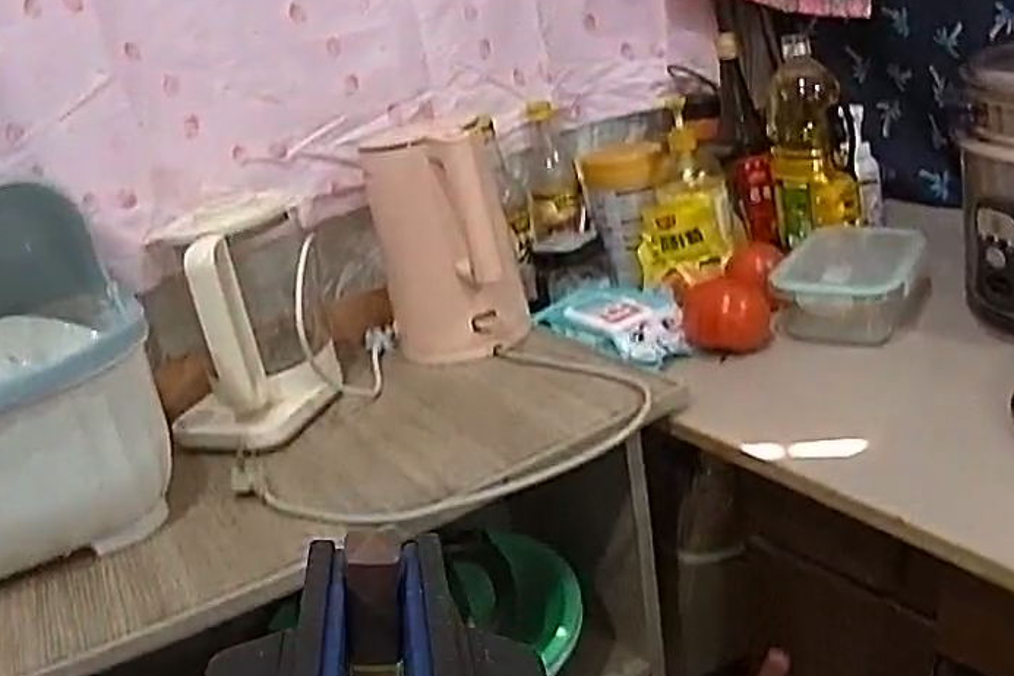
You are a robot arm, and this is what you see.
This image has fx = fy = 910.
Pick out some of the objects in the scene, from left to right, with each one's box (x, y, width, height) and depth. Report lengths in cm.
- pink electric kettle: [358, 124, 173, 240]; 94.5 cm
- red tomato: [682, 275, 91, 79]; 87.1 cm
- red tomato: [724, 243, 60, 60]; 90.9 cm
- cooking oil bottle: [764, 34, 80, 215]; 95.2 cm
- clear plastic container: [771, 227, 155, 118]; 81.0 cm

